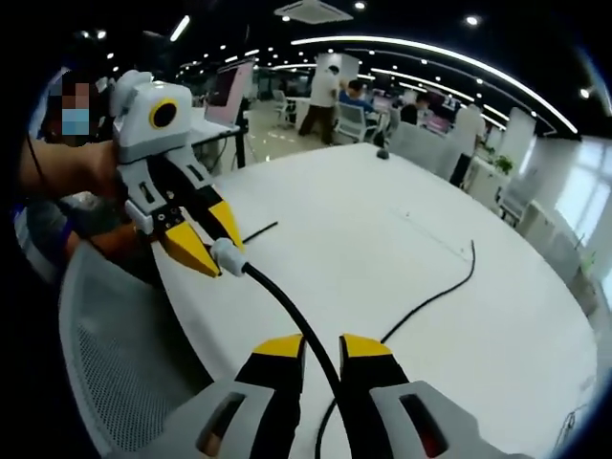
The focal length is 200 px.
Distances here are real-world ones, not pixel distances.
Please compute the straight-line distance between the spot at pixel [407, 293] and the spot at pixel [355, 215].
About 24.1 cm.
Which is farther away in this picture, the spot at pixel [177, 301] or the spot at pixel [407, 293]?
The spot at pixel [407, 293] is farther.
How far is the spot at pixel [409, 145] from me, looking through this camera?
Roughly 104.6 cm from the viewpoint.
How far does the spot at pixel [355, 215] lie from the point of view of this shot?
About 50.9 cm from the camera.
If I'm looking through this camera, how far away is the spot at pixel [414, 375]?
22.7 cm from the camera.
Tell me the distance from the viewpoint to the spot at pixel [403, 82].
The camera is 404.4 cm from the spot at pixel [403, 82].
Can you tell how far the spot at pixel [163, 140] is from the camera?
It's 13.4 cm away.
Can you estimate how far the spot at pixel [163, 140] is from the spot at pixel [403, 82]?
Around 636.1 cm.
